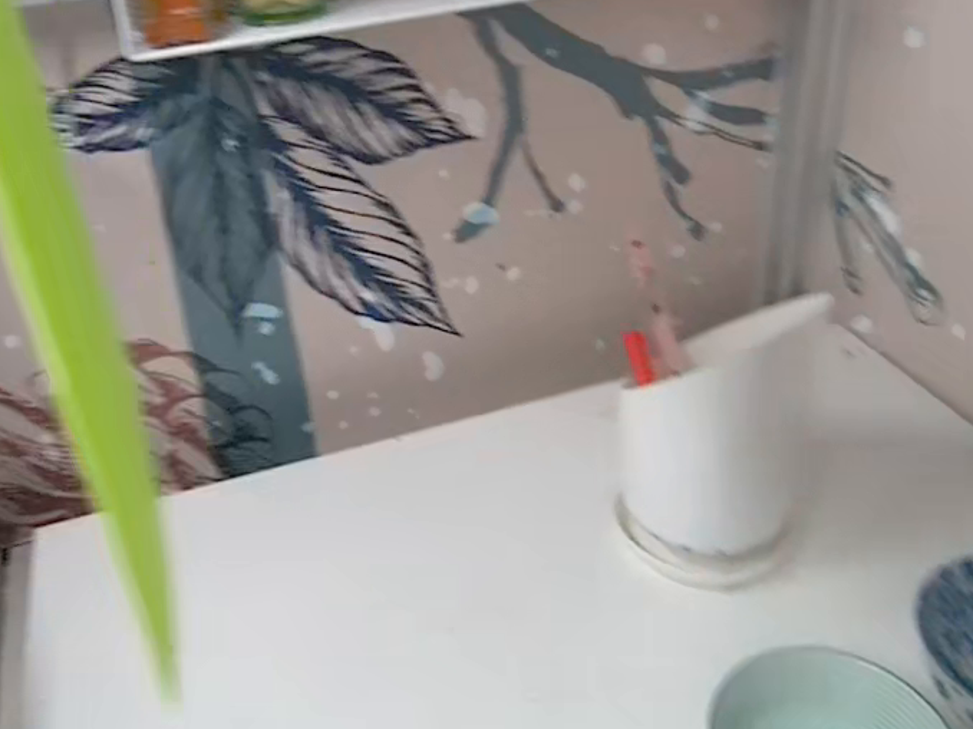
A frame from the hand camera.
Should the camera pan left to bring the white cup to the centre of the shot?
A) yes B) no
Answer: B
Would the test x > width / 2 evaluate to true for the white cup?
A) no B) yes
Answer: B
